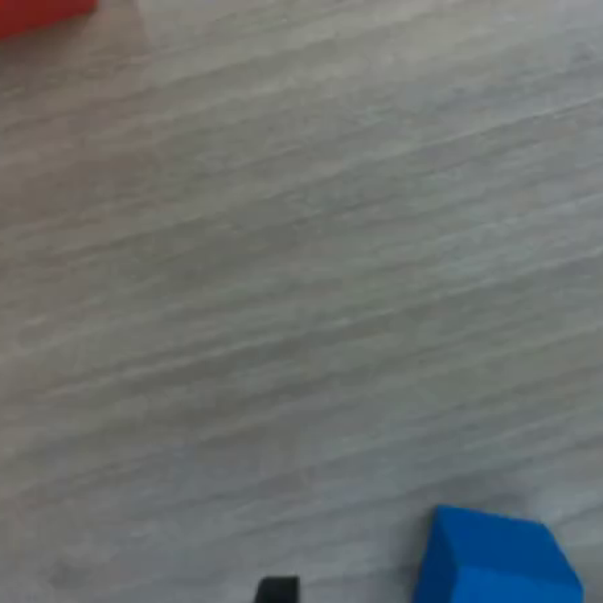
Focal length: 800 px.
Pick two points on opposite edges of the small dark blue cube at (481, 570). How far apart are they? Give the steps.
True size: about 3.3 cm
Opposite edges: (419, 570), (574, 570)
Size in the image = 574 - 419 = 155 px
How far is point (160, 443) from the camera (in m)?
0.168
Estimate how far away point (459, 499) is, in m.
0.176
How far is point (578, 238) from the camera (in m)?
0.165
